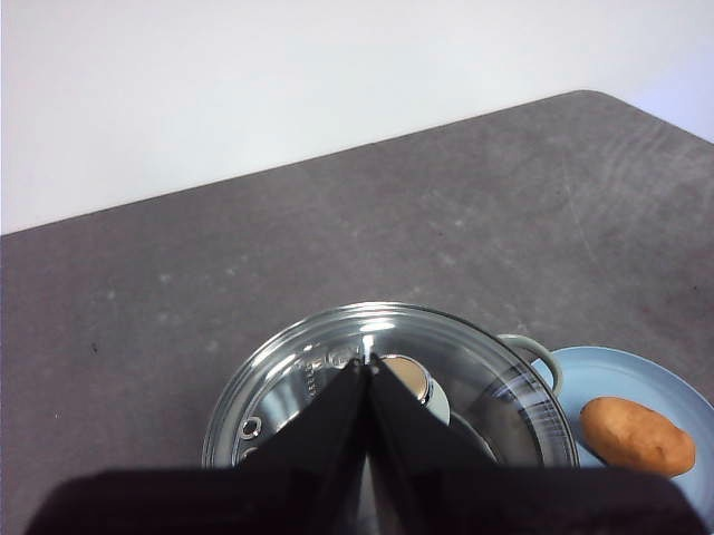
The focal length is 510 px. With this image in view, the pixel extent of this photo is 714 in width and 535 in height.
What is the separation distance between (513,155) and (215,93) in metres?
0.513

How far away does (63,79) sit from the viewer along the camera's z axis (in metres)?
0.639

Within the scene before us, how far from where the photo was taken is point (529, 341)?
0.428 meters

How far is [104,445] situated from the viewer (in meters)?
0.480

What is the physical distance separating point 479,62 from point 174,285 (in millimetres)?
687

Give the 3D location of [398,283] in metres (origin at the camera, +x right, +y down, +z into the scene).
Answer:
(0.044, 0.020, 0.657)

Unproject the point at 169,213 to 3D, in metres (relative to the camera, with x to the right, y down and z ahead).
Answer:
(-0.295, -0.083, 0.763)

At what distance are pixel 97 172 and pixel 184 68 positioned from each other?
0.195m

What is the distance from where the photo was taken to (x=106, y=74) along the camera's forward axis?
66.0 cm

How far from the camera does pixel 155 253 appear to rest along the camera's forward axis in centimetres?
69.3

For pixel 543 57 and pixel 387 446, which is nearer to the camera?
pixel 387 446

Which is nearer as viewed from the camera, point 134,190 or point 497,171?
point 134,190

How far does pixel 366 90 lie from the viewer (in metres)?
0.870

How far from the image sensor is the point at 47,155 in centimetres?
68.5

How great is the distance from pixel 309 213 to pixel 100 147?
303 millimetres

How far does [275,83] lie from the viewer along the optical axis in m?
0.780

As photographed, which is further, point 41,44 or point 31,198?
point 31,198

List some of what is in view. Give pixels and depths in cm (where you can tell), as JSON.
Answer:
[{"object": "glass lid", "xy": [291, 380]}, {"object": "light blue plate", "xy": [588, 371], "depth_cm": 54.1}, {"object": "orange-brown potato", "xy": [636, 436], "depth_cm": 42.4}]
